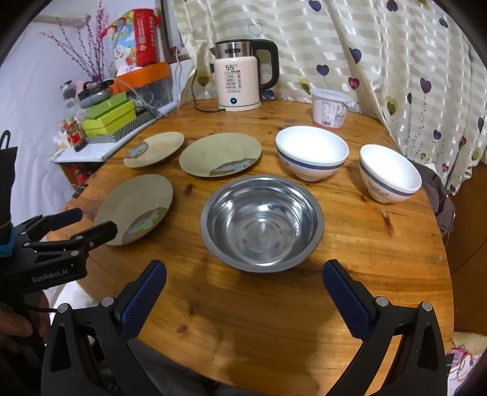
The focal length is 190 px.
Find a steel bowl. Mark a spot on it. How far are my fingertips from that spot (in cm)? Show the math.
Where the fingertips would meet: pixel (244, 258), depth: about 12.9 cm
Steel bowl: pixel (262, 222), depth: about 23.1 cm
Forward = object depth - fingertip depth = 23.1 - 12.9 = 10.2 cm
Right of the fingertips: about 2.2 cm
Down from the fingertips: about -1.7 cm
Straight-line distance = sqrt(forward^2 + right^2 + down^2) = sqrt(10.2^2 + 2.2^2 + (-1.7)^2) = 10.6 cm
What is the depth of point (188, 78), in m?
0.565
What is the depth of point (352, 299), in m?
0.066
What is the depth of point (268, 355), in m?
0.130
